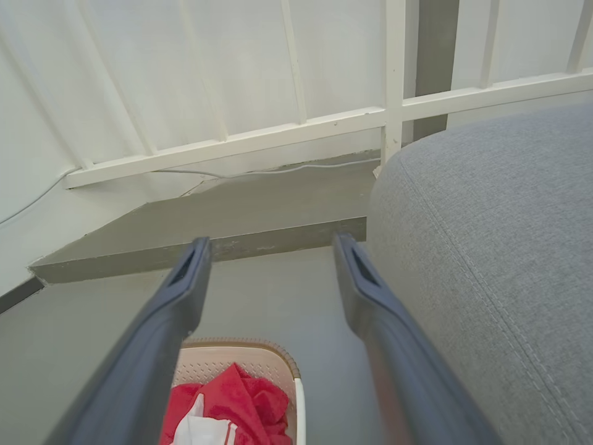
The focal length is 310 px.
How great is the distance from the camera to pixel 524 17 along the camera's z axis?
2.111 ft

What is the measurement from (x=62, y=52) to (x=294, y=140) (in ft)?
1.975

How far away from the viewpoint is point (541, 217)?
0.787 ft

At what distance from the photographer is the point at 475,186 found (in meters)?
0.291

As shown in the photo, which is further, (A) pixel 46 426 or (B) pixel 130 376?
(A) pixel 46 426

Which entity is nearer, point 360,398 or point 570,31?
point 360,398

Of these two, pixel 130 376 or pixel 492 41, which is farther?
pixel 492 41

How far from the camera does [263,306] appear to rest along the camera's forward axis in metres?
0.622

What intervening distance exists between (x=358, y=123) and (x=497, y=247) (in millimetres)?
527

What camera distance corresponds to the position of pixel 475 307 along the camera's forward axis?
22.5 cm

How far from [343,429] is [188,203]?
0.692 m

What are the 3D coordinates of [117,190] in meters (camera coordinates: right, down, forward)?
(-0.539, -0.096, 0.854)

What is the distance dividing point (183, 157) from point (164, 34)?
1.135ft

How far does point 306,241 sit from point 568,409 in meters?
0.583

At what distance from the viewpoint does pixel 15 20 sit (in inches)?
22.09

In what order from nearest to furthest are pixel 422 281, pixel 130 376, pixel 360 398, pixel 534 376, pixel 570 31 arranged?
pixel 130 376, pixel 534 376, pixel 422 281, pixel 360 398, pixel 570 31

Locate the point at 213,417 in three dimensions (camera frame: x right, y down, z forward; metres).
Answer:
(-0.108, 0.257, 0.384)

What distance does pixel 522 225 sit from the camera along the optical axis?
9.49 inches

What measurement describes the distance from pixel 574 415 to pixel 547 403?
1.2cm

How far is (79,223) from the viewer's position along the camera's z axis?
80.5 centimetres

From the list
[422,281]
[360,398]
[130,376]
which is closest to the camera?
[130,376]

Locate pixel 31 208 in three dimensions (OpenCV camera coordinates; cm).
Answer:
(-69.0, -3.6, 70.2)

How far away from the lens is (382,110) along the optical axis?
69.3cm
